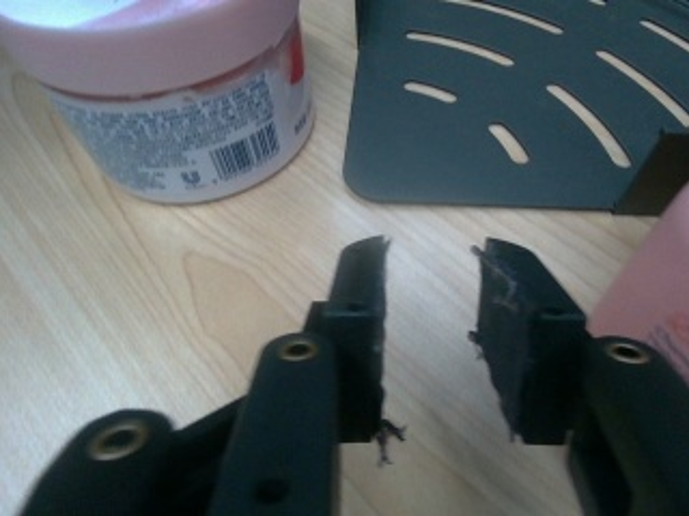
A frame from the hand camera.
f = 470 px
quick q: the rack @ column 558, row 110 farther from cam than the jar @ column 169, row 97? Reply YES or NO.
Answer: YES
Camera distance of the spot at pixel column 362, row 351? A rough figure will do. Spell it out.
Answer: seventy-eight millimetres
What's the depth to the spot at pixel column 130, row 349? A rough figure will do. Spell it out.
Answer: one hundred fifty-one millimetres
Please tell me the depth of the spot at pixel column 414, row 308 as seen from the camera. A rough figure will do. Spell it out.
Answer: one hundred fifty-one millimetres
